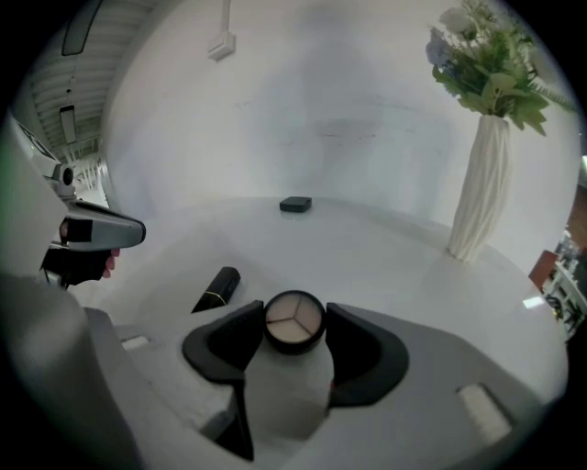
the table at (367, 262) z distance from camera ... 0.164 meters.
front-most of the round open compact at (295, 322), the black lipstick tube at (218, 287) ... The round open compact.
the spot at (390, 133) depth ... 0.257 meters.
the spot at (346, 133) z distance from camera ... 0.295 meters.
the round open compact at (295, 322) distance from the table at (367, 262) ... 0.121 meters.
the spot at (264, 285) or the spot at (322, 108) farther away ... The spot at (322, 108).
